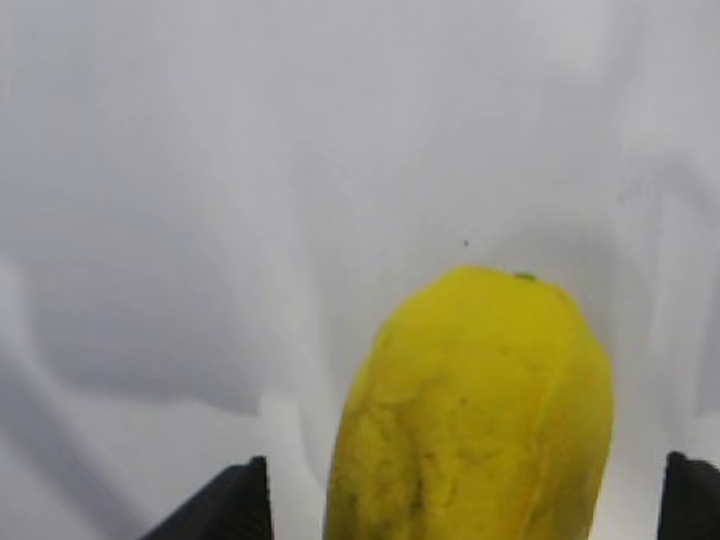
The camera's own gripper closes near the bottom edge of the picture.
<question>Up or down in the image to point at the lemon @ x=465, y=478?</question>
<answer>up</answer>
